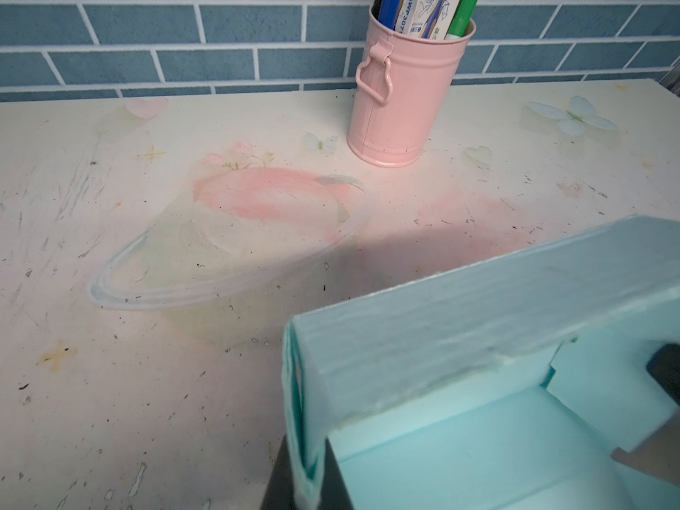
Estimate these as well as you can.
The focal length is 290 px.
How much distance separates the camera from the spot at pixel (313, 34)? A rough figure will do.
About 0.39 m

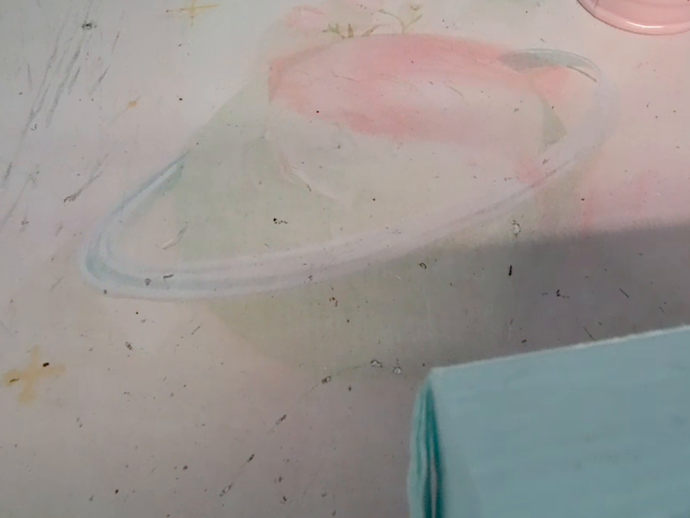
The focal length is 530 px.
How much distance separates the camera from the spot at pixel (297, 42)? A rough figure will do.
About 0.33 m

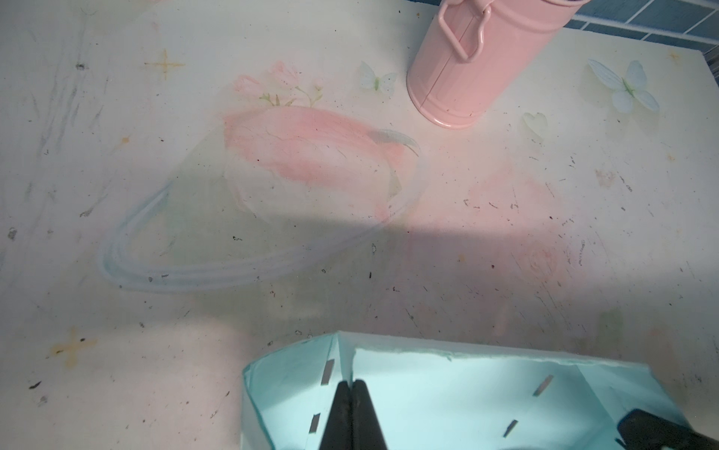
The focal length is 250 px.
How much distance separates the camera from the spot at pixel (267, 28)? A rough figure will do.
About 0.26 m

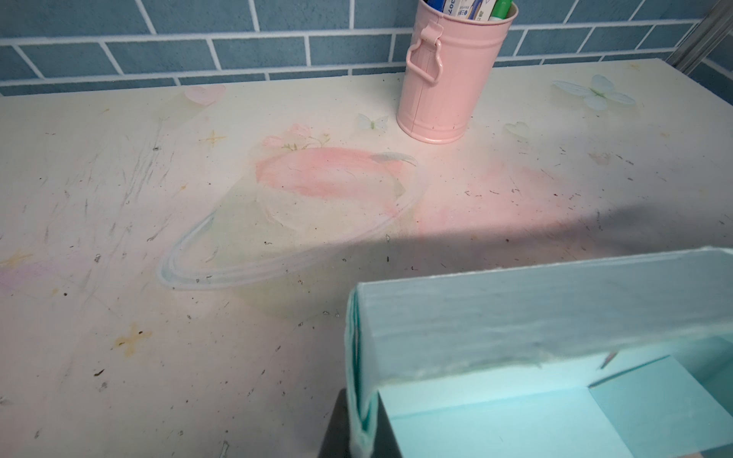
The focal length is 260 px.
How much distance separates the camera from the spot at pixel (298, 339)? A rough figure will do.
About 0.20 m

